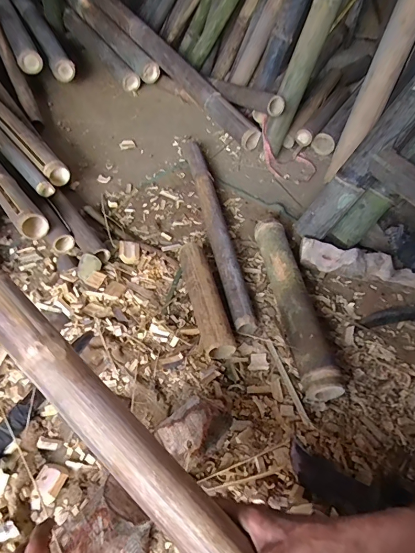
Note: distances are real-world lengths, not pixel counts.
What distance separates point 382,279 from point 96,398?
64.6 cm

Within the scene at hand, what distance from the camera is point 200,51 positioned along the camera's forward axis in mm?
1390

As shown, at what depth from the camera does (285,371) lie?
67.5 centimetres

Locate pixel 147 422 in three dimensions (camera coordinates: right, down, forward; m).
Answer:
(-0.096, 0.235, 0.601)

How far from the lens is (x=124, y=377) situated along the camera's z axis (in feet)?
2.12

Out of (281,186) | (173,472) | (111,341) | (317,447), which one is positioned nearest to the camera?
(173,472)

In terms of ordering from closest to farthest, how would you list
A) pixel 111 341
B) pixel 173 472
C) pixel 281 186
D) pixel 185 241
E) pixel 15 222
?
pixel 173 472 → pixel 111 341 → pixel 15 222 → pixel 185 241 → pixel 281 186

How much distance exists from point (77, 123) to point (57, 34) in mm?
588

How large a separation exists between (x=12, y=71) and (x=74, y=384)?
1273mm

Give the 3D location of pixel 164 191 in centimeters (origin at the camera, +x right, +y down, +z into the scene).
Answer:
(-11.3, -22.4, 99.5)

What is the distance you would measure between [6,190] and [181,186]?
0.42 m

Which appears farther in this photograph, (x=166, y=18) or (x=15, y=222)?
(x=166, y=18)

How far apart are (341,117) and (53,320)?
1.04 m

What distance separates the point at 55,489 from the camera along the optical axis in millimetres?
524

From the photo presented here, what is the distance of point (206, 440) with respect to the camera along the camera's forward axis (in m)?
0.53

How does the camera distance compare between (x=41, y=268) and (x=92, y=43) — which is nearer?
(x=41, y=268)

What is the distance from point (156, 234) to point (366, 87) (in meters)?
0.63

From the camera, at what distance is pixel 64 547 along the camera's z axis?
0.43m

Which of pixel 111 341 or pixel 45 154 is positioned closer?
pixel 111 341

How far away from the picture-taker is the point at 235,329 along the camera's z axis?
0.70 m

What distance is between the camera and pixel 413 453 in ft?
1.97

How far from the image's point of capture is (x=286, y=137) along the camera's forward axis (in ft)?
3.72

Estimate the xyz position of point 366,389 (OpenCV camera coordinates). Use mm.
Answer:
(281, 200, 666)
